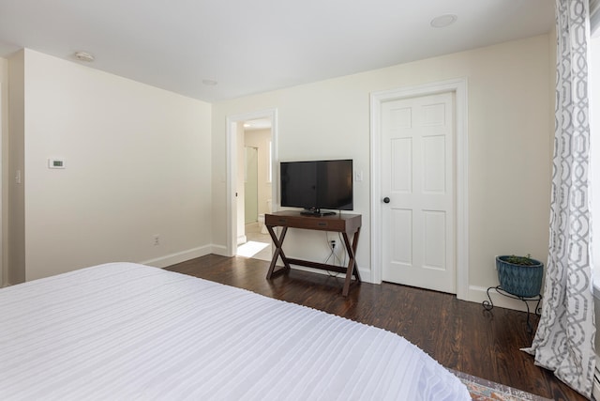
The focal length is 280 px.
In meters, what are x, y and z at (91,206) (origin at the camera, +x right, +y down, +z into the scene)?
(-2.24, 0.06, 2.98)

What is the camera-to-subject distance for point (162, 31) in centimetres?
223

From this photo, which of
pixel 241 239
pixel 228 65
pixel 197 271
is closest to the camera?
pixel 228 65

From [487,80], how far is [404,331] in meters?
2.28

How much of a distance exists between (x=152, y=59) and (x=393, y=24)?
88.6 inches

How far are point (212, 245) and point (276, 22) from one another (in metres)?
3.27

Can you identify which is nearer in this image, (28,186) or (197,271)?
(28,186)

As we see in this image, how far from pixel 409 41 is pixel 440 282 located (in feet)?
7.49

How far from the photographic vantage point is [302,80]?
10.8ft

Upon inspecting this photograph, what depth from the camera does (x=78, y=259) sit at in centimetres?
288

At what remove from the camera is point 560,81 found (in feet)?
5.45

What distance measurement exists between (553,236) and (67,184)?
4077 mm

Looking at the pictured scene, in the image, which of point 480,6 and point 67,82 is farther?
point 67,82

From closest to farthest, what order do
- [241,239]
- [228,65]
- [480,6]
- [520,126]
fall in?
[480,6] → [520,126] → [228,65] → [241,239]

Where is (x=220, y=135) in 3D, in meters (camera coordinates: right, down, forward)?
(-1.20, -0.98, 4.20)

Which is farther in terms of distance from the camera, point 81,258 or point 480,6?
point 81,258

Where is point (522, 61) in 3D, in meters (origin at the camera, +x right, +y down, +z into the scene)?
(1.89, -1.18, 2.35)

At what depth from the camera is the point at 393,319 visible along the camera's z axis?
7.37ft

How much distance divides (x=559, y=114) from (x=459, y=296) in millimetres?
1720

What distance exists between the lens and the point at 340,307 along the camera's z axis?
2.47 m

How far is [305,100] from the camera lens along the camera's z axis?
11.2 feet

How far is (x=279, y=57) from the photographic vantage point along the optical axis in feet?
8.86

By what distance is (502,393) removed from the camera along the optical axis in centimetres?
146
